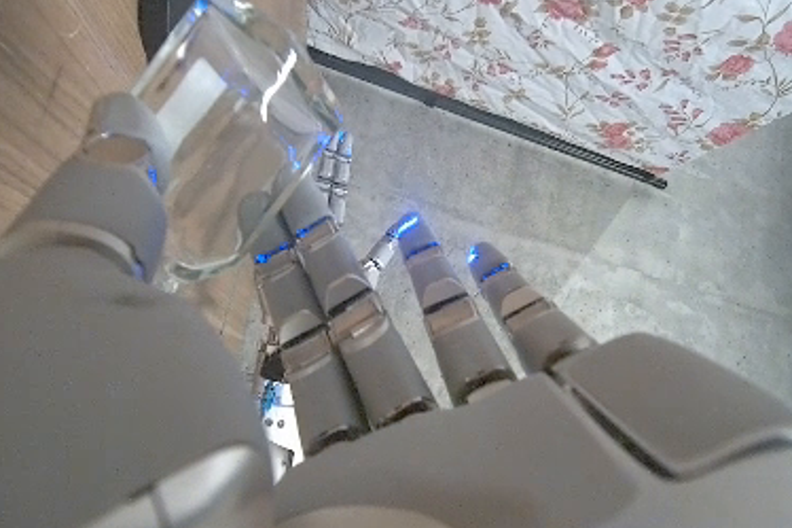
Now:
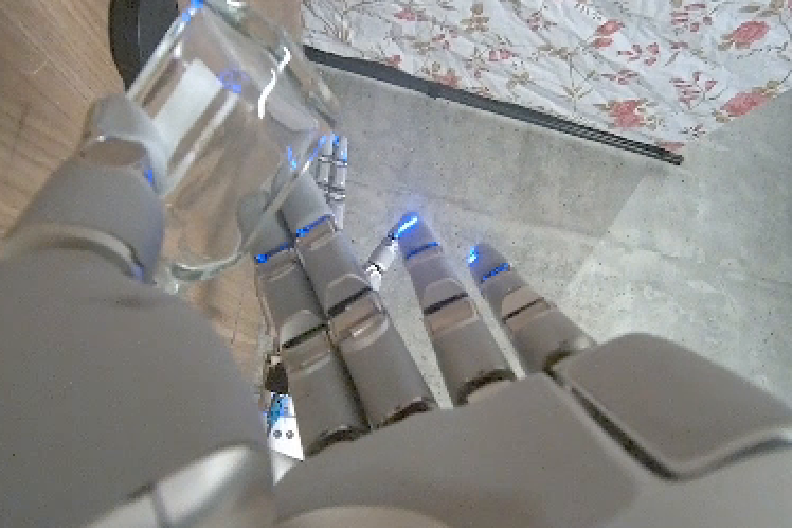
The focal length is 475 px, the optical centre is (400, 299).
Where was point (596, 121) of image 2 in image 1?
[586, 141]
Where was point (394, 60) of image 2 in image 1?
[395, 66]
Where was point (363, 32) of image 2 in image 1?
[366, 37]
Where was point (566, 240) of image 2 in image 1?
[553, 254]
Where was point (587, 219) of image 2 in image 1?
[574, 235]
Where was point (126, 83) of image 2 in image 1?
[149, 58]
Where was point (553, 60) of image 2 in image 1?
[549, 78]
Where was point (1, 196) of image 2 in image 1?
[28, 152]
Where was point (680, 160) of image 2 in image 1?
[664, 184]
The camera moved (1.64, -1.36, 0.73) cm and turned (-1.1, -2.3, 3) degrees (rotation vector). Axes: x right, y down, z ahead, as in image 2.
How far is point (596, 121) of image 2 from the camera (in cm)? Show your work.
Same point in image 1: (586, 141)
Lens distortion: small, but non-square pixels can throw off triangulation
Estimated depth: about 99.8 cm
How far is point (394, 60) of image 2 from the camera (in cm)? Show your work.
Same point in image 1: (395, 66)
Lens distortion: small, but non-square pixels can throw off triangulation
Estimated depth: about 91.7 cm
